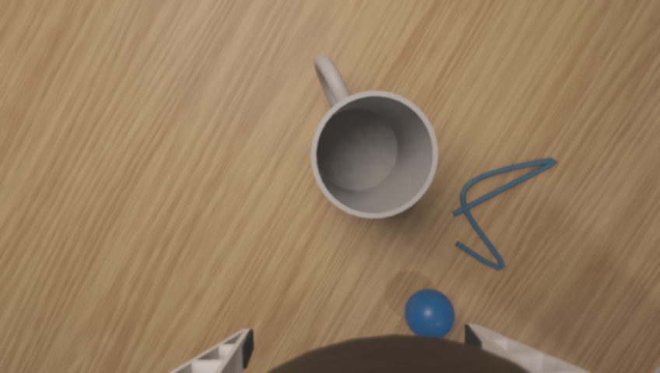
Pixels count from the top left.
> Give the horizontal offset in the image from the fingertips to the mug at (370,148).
Right by 25 millimeters
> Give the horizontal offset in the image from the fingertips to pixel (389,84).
Right by 41 millimeters
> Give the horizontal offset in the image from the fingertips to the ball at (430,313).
Right by 71 millimeters
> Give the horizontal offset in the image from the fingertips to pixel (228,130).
Left by 96 millimeters
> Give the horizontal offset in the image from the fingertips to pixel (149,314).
Left by 171 millimeters
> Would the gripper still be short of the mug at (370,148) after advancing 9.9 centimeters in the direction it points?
Yes
